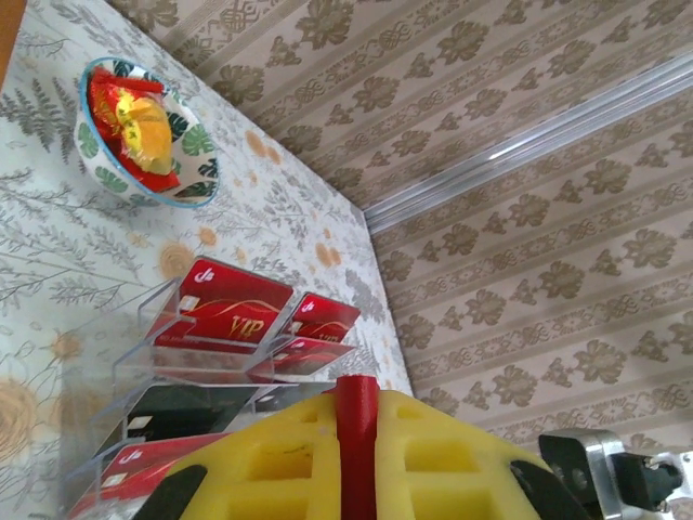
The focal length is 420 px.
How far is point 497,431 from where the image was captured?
0.685m

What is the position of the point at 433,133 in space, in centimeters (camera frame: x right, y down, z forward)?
(14.4, -21.9, 72.8)

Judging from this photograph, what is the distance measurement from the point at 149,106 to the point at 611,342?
0.687m

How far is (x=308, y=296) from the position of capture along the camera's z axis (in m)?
0.302

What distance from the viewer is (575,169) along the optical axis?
0.744 m

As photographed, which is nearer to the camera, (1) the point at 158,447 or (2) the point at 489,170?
(1) the point at 158,447

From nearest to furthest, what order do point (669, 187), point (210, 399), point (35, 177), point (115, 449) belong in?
point (115, 449), point (210, 399), point (35, 177), point (669, 187)

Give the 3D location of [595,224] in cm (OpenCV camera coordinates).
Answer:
(41.1, -6.0, 70.3)

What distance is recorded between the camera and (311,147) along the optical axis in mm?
688

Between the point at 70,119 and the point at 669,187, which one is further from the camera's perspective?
the point at 669,187

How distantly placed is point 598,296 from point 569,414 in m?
0.191

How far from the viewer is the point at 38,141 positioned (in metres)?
0.287

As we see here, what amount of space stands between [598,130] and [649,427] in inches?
19.36

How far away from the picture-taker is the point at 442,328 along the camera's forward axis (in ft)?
2.564

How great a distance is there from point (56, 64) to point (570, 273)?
72.5 cm

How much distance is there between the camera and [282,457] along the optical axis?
7.2 cm

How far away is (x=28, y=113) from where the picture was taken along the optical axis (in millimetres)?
289
